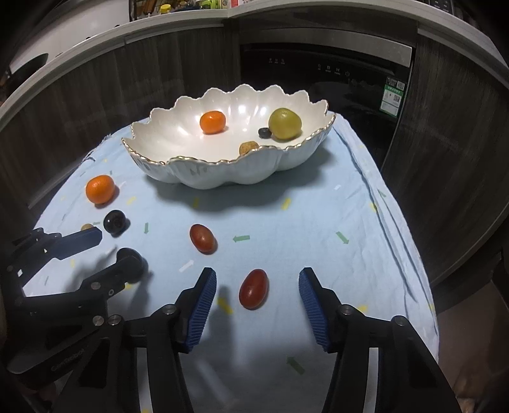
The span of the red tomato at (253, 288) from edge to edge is 2 centimeters.
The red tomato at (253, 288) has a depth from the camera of 13 centimeters.
